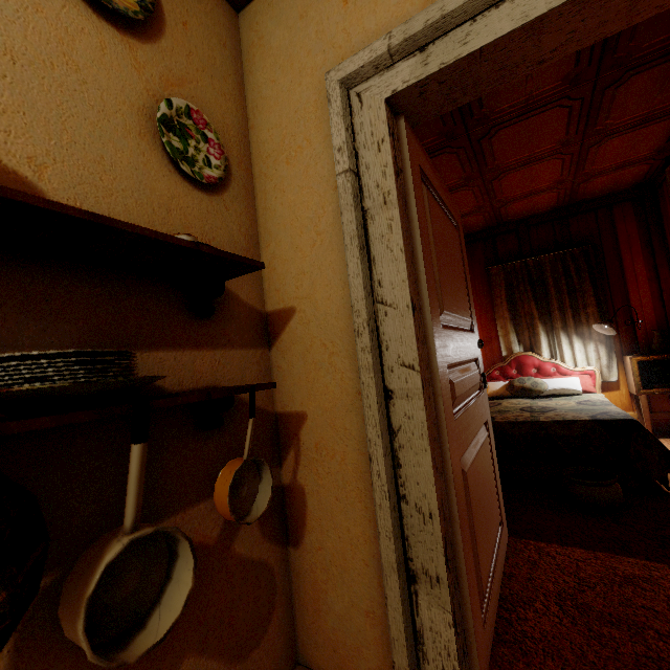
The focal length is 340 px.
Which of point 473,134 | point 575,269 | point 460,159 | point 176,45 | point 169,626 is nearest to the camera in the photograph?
point 169,626

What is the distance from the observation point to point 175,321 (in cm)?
111

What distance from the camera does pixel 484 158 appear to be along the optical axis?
3102mm

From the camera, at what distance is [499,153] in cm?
304

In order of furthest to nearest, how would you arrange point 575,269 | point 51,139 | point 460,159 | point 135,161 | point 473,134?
point 575,269 → point 460,159 → point 473,134 → point 135,161 → point 51,139

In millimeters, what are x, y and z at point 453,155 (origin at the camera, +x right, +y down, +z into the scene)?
(1064, -1608, 3000)

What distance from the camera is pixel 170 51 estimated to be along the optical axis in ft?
4.09

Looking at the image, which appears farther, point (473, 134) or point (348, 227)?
point (473, 134)

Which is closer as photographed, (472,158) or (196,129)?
(196,129)

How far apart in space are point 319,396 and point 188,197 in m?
0.89

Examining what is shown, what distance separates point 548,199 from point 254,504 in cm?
478

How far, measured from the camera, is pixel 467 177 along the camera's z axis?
341 cm

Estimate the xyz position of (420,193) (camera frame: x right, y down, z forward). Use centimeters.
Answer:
(34, -57, 135)

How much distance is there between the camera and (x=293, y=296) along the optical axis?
1415 millimetres

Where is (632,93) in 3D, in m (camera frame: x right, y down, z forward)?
(2.20, -1.78, 2.47)

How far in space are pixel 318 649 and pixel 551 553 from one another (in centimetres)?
141

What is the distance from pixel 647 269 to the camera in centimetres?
402

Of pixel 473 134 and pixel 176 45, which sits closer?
pixel 176 45

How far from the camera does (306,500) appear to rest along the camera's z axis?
4.46 feet

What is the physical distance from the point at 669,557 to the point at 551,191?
3.67m

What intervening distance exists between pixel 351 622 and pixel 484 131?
3.29 meters

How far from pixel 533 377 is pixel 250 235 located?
4058mm

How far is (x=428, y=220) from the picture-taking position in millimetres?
1440
